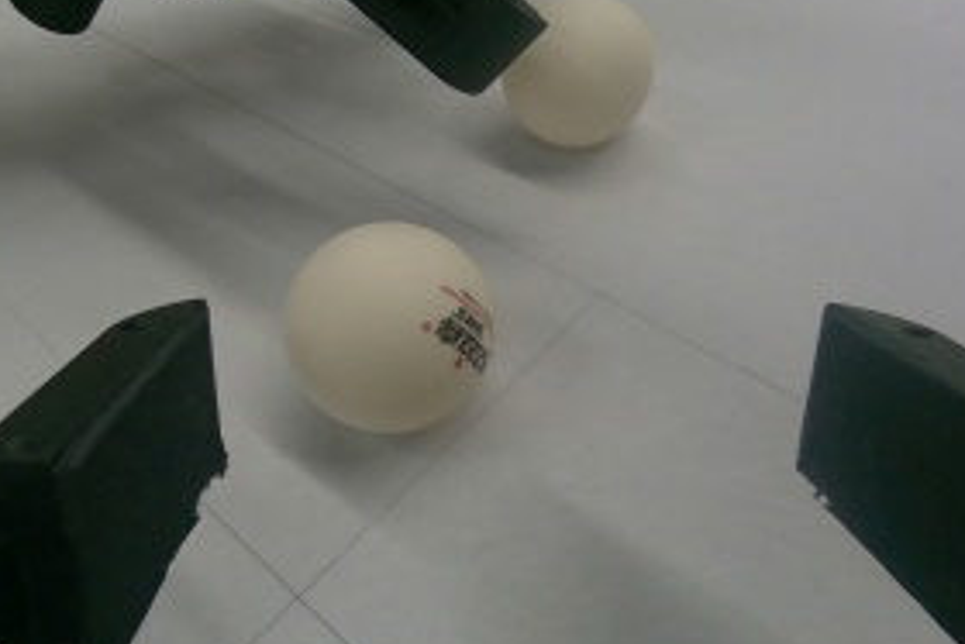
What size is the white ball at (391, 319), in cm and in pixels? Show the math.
Real size: about 3.8 cm
Edge pixels: (391, 225), (391, 432)
Size in the image = 432 - 225 = 207 px
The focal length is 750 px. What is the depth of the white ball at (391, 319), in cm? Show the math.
Distance from the camera = focal length * real size / size in the image = 750 * 3.8 / 207 = 13.8 cm
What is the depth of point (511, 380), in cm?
16.0
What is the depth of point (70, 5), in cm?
21.6
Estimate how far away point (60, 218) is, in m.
0.209
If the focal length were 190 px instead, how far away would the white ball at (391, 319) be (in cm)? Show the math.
Distance from the camera = focal length * real size / size in the image = 190 * 3.8 / 207 = 3.5 cm
